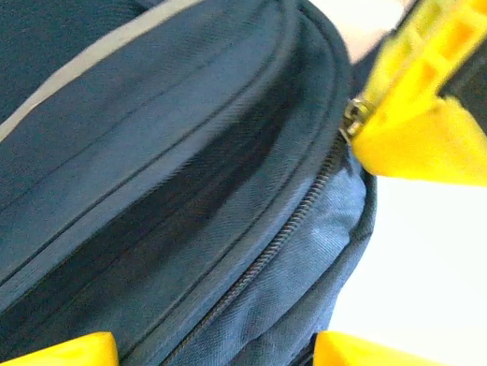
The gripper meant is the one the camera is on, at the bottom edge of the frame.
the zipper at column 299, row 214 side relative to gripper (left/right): Right.
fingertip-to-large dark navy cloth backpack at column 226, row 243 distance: 3cm.
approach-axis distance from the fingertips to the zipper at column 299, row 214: 3cm.
